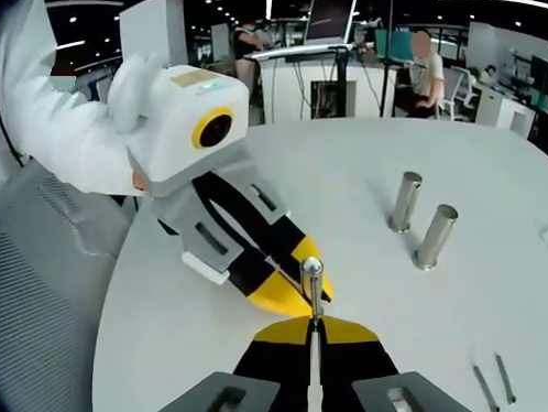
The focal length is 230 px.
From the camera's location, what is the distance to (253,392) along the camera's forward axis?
1.94 inches

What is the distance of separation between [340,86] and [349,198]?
2.098 ft

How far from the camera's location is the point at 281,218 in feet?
0.538

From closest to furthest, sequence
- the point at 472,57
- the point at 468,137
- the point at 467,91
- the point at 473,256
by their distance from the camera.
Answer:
the point at 473,256 → the point at 468,137 → the point at 467,91 → the point at 472,57

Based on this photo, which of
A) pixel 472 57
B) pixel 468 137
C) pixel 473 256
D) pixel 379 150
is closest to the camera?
pixel 473 256

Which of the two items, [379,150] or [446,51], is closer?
[379,150]

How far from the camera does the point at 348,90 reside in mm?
1824

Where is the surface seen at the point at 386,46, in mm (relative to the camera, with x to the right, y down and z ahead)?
(784, -1197, 1291)

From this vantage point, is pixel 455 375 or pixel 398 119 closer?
pixel 455 375

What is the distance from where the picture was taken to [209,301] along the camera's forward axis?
0.185m

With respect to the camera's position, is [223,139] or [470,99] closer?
[223,139]

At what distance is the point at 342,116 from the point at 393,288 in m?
0.765

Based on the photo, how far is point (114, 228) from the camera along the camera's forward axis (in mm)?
265

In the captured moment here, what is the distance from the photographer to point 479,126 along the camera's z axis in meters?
0.511

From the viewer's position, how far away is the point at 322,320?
0.105 meters

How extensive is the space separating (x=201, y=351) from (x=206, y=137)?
0.495 ft

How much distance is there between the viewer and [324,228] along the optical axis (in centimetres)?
23.9

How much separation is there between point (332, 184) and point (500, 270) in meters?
0.237

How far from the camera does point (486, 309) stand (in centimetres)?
12.9

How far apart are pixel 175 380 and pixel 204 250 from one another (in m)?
0.109

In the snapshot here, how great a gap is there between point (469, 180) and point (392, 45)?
1589mm

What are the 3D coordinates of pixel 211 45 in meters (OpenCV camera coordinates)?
(-1.351, -3.205, 3.804)

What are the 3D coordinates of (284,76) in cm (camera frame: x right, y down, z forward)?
(5.7, -104.2, 168.7)
